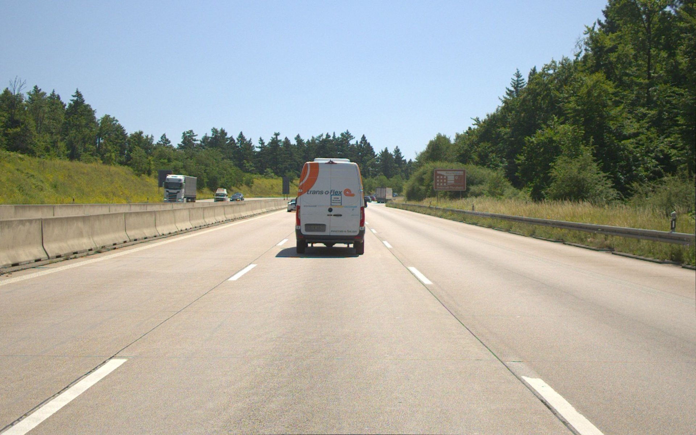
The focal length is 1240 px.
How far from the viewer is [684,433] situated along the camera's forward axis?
8.44 m

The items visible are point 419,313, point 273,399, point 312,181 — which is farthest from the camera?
point 312,181

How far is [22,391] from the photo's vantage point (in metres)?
9.78

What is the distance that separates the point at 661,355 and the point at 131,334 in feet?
19.1

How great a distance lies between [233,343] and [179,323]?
213 centimetres

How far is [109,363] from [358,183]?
2189cm

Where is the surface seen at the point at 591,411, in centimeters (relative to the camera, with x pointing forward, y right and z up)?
(919, 182, -146)

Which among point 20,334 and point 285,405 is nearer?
point 285,405

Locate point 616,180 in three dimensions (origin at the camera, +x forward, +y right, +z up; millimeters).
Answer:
(74443, 16236, 1952)

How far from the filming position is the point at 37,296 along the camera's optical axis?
19.0 metres

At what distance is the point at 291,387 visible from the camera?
1024cm

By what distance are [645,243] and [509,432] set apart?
32766 mm

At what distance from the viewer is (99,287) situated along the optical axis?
21116 millimetres

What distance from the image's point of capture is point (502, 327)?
15.6 meters

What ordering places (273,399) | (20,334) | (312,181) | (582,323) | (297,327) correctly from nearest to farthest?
(273,399), (20,334), (297,327), (582,323), (312,181)

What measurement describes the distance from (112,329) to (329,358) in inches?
135

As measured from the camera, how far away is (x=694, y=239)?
33.2 m

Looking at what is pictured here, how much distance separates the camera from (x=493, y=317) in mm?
16933

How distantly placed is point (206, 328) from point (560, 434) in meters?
7.30

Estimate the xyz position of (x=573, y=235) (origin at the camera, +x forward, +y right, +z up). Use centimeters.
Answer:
(5033, 924, -90)

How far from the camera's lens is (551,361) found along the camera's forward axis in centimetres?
1222

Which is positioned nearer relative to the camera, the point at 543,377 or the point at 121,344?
the point at 543,377
